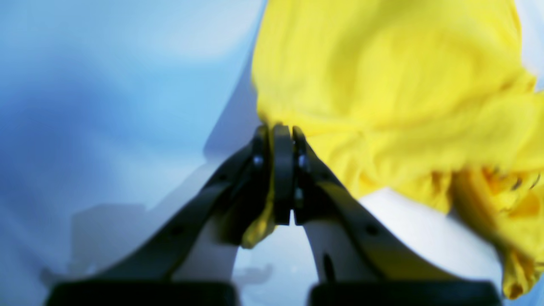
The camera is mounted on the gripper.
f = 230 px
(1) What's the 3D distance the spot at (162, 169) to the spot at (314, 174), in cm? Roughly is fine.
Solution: 15
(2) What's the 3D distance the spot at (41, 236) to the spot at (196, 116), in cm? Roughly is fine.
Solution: 15
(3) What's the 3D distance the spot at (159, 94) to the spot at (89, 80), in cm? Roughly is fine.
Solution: 5
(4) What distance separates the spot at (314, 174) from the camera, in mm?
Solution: 86
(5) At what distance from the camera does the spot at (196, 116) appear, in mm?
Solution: 194
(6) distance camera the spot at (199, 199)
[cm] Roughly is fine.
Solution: 7
